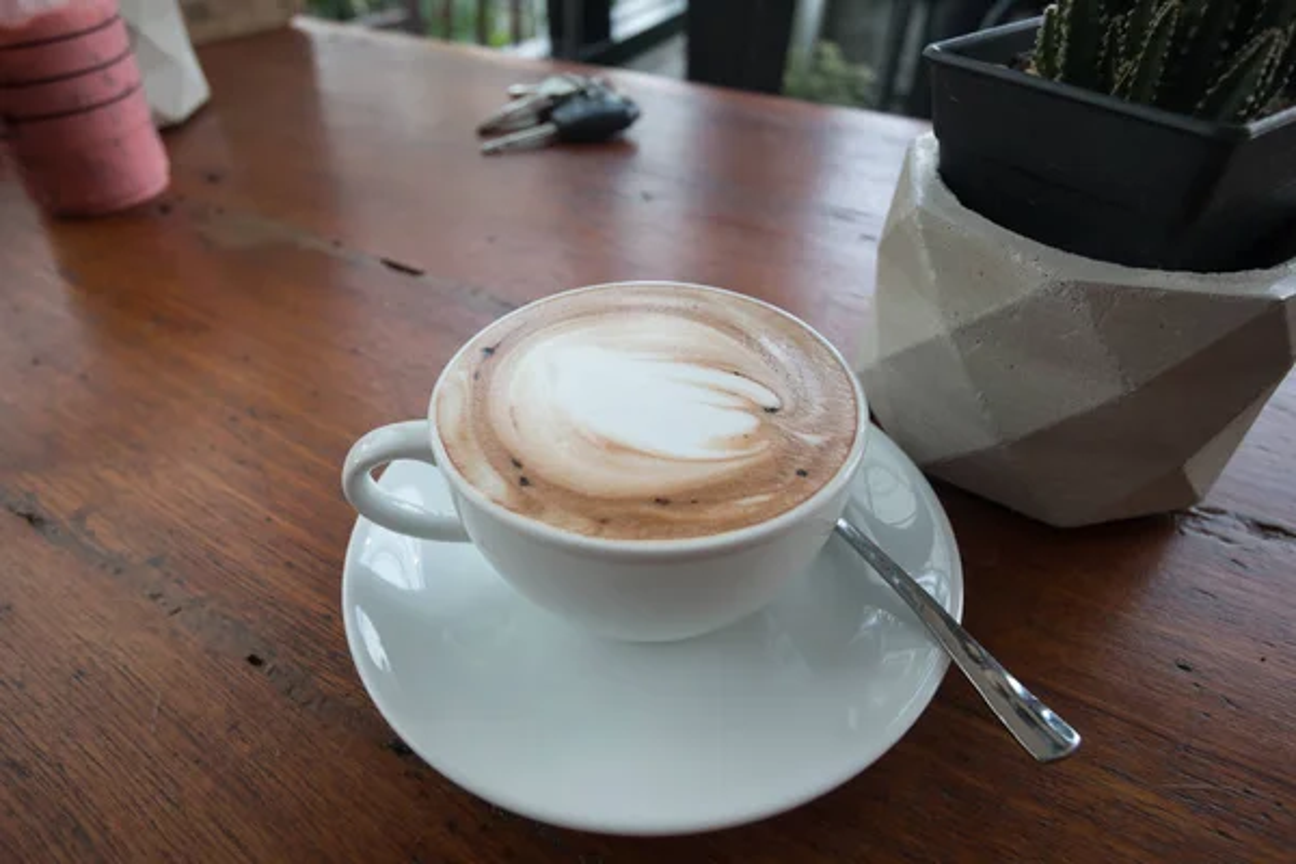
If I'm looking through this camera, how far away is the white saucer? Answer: 25.8 cm
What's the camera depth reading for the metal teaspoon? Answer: 25.8 cm
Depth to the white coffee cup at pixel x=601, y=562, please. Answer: 23.5 cm
